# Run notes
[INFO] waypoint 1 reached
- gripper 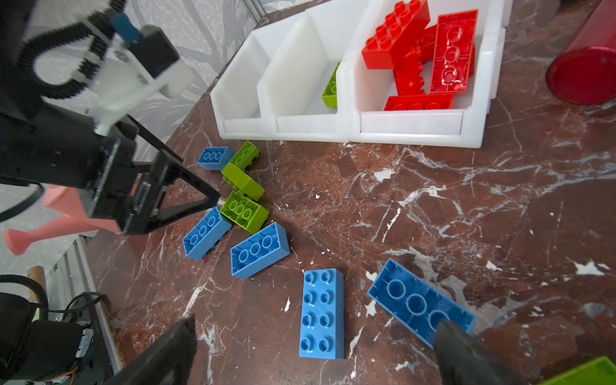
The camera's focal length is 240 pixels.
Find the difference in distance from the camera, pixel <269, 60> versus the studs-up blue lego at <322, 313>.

25.9 cm

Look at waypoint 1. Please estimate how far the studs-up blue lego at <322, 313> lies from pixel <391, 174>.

14.3 cm

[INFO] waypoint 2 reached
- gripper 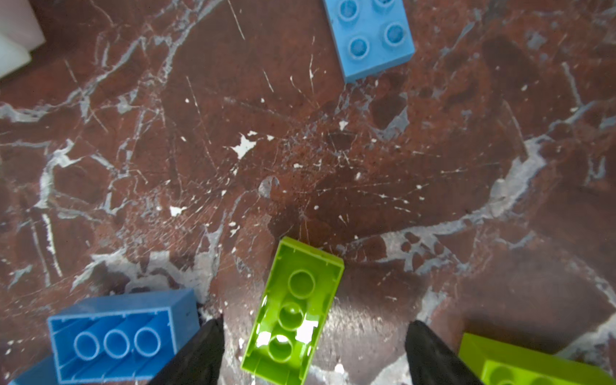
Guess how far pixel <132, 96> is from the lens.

13.2 cm

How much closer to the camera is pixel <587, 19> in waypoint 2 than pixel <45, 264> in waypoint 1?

45.2 cm

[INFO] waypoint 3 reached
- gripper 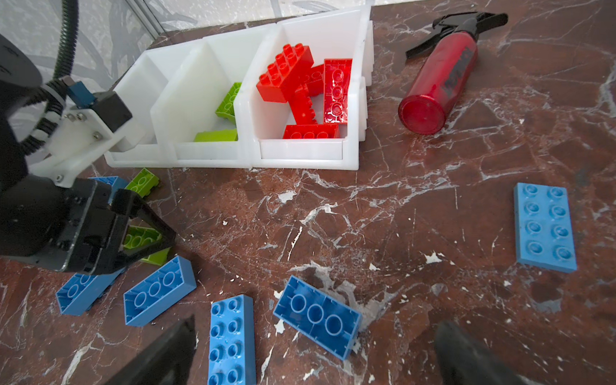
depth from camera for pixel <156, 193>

34.6 cm

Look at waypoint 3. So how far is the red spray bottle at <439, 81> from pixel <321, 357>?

25.5 cm

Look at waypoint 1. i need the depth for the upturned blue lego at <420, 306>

17.2 cm

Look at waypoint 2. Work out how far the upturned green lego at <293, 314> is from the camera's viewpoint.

12.2 cm

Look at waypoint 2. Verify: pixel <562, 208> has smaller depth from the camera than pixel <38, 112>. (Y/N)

Y

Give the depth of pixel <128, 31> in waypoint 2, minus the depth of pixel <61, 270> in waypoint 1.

-40.7 cm

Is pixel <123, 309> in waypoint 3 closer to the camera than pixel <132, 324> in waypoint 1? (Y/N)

Y

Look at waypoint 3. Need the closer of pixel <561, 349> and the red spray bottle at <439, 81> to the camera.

pixel <561, 349>

